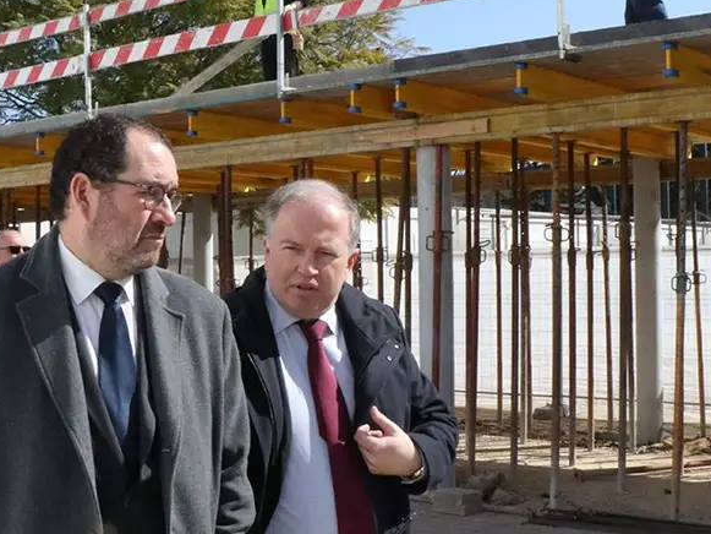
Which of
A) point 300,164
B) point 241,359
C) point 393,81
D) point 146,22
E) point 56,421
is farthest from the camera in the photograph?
point 146,22

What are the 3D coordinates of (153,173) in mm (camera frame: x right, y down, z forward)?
(-370, -172, 2330)

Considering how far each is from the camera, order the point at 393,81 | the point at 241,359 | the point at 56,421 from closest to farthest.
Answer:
1. the point at 56,421
2. the point at 241,359
3. the point at 393,81

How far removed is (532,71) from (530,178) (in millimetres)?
4265

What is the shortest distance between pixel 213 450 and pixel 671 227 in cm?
1922

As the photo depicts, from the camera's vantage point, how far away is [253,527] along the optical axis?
277cm

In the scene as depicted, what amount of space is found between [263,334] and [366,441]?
34 cm

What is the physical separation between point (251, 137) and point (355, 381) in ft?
24.1

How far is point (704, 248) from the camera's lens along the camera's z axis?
48.5 feet

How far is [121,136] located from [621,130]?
7072 millimetres

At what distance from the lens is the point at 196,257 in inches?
526

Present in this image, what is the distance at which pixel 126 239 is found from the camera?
230cm

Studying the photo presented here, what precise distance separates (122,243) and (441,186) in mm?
7052

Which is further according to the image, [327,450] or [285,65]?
[285,65]

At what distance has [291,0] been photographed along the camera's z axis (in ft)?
31.8

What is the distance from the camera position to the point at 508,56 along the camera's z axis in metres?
7.68

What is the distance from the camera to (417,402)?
311cm

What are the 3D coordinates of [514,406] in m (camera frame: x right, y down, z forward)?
(1.21, 1.07, 9.88)

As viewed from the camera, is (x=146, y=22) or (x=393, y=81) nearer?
(x=393, y=81)

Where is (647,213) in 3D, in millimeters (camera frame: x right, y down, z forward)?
(2538, -458, 11401)

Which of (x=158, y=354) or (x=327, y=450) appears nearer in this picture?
(x=158, y=354)

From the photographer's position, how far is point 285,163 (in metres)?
11.0

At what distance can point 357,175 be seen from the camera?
12.6m
